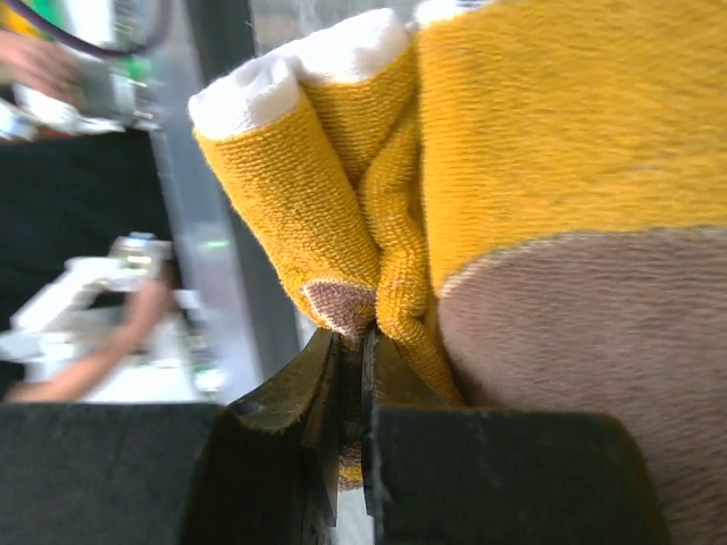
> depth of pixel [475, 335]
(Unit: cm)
The depth is 10.4 centimetres.
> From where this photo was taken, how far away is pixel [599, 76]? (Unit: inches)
Depth: 2.8 inches.
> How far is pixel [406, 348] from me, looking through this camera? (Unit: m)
The depth is 0.117 metres.
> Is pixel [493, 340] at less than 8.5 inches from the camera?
yep
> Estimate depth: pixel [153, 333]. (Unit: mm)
Its depth is about 917 millimetres.
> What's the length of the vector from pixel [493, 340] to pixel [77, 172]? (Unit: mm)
My estimate is 971 millimetres.
